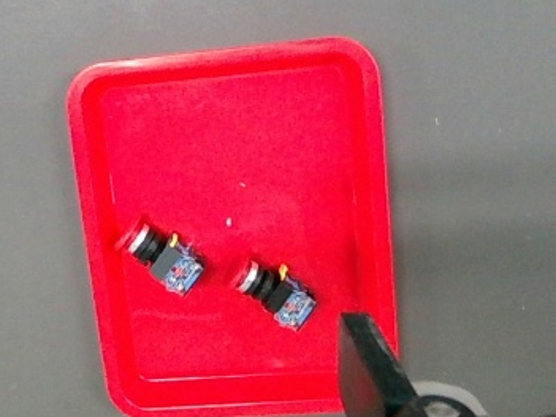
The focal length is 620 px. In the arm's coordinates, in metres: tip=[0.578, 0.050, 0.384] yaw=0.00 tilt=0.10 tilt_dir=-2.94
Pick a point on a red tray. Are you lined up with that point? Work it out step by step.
Red tray: at (246, 148)
Going straight down, the gripper lands at: (231, 144)
Offset right in the picture ≈ 0.014 m
Offset up in the picture ≈ -0.003 m
Picture right, in the arm's axes = (cos(yaw), sin(yaw)) = (cos(0.00), sin(0.00)) = (1.000, 0.000)
Picture up, in the arm's axes = (-sin(yaw), cos(yaw)) = (0.000, 1.000)
Move = offset right × picture right + offset up × picture up = 0.014 × (1.000, 0.000) + (-0.003) × (0.000, 1.000) = (0.014, -0.003) m
Target = tip + move = (0.578, 0.050) + (0.014, -0.003) = (0.592, 0.047) m
Distance to move = √(0.014² + (-0.003)²) = 0.014 m
Lined up (within 0.02 m)? 0.014 < 0.02, so yes
